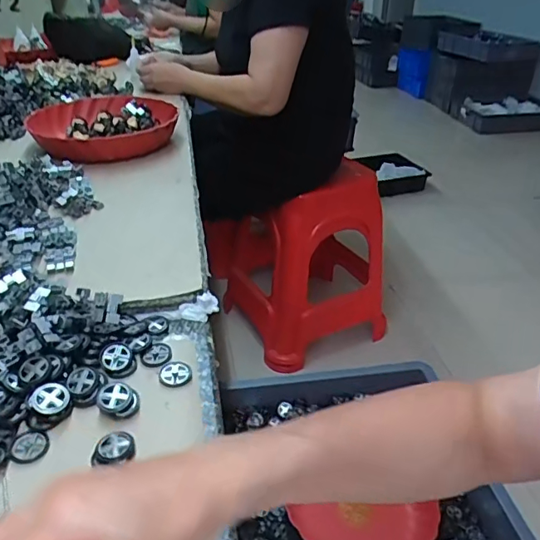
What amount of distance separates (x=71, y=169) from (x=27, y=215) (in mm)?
154

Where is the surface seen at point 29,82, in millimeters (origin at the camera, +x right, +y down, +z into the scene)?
(-480, -374, 1040)

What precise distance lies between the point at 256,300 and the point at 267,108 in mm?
548

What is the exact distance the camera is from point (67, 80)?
42.81 inches

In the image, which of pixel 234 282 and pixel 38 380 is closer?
pixel 38 380

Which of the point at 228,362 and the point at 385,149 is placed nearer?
the point at 228,362

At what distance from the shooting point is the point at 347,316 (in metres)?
1.437

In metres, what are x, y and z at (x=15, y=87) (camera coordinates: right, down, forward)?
(-0.491, -0.352, 1.004)

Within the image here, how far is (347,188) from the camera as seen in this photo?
4.175 ft

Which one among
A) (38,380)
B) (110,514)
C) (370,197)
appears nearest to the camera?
(110,514)

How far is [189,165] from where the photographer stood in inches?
31.03

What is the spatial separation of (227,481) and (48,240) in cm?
41.5

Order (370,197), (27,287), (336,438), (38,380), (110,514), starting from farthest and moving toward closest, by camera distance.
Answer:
1. (370,197)
2. (27,287)
3. (38,380)
4. (336,438)
5. (110,514)

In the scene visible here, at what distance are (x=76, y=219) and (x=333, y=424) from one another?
1.508 feet

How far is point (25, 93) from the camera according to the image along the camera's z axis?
39.48 inches

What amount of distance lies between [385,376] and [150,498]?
0.790m

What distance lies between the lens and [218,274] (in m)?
1.690

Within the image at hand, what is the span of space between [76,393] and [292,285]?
3.185 feet

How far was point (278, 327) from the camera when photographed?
139.4 centimetres

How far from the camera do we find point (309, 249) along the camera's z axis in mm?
1336

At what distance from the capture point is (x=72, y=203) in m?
0.664

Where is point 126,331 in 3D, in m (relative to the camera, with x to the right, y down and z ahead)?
(-0.133, 0.057, 0.483)

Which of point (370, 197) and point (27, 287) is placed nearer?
point (27, 287)
